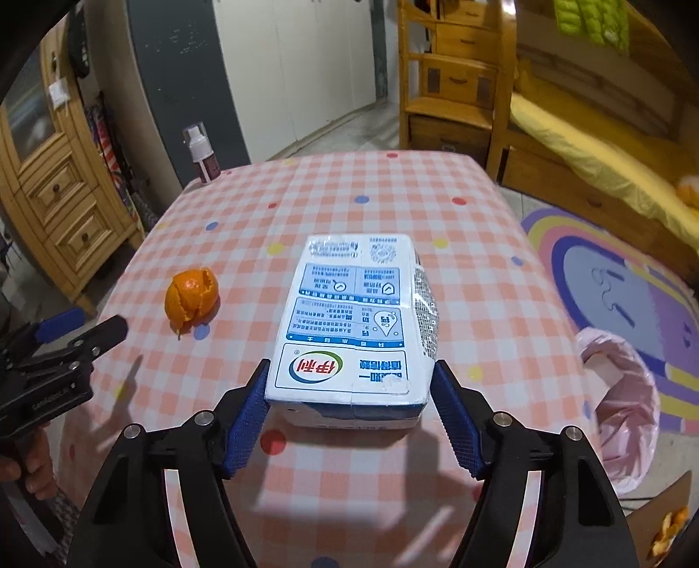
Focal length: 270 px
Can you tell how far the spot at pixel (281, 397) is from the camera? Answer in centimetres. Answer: 9.6 centimetres
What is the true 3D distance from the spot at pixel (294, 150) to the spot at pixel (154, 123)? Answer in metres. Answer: 0.870 metres
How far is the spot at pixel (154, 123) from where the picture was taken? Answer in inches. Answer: 24.0 inches
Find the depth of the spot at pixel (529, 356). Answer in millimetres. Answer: 142 millimetres
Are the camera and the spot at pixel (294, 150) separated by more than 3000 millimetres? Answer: Nope
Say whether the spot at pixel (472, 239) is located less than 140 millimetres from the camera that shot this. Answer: Nope
